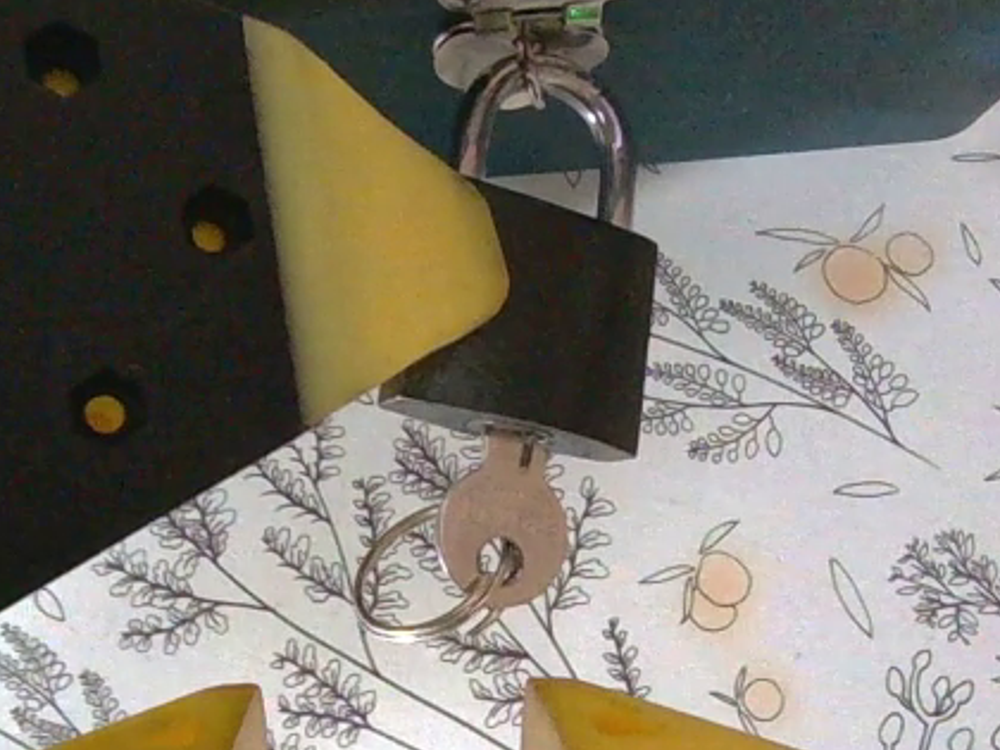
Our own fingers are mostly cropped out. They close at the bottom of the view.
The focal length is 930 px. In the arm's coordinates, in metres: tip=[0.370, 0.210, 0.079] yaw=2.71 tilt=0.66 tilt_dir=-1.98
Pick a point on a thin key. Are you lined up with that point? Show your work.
Thin key: pixel (505, 503)
Where the gripper would land if lowered straight down: (397, 671)
Gap right in the picture ≈ 0.012 m
Gap up in the picture ≈ 0.023 m
Picture right, in the arm's axes = (cos(yaw), sin(yaw)) = (cos(2.71), sin(2.71)) = (-0.908, 0.418)
Picture up, in the arm's axes = (-sin(yaw), cos(yaw)) = (-0.418, -0.908)
Move = gap right × picture right + gap up × picture up = 0.012 × (-0.908, 0.418) + 0.023 × (-0.418, -0.908) = (-0.021, -0.016) m
New position = tip + move = (0.370, 0.210) + (-0.021, -0.016) = (0.349, 0.194) m
Length of the move = √((-0.021)² + (-0.016)²) = 0.026 m
Lined up (within 0.02 m)? 0.026 ≥ 0.02, so no
